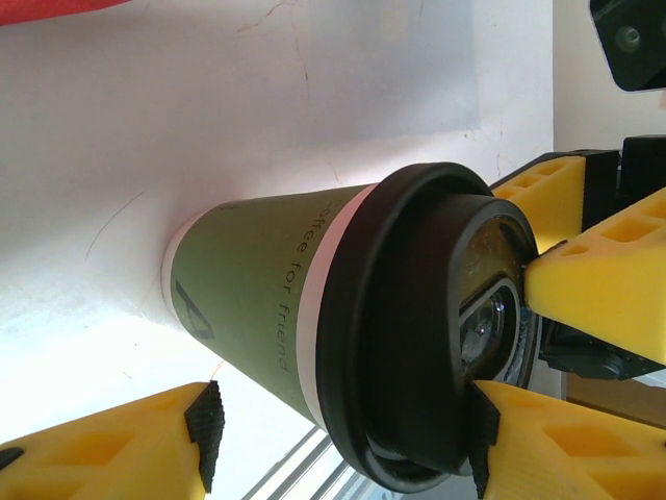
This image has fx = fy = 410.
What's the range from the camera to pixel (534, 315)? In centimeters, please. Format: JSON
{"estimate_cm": 12.6}
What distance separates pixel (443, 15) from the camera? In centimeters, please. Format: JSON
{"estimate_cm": 30.8}
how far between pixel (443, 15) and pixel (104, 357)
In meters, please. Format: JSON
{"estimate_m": 0.318}
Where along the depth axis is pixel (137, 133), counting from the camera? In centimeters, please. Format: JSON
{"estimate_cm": 15.4}
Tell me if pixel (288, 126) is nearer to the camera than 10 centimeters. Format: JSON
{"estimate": false}
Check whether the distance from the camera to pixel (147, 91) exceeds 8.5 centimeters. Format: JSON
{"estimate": true}
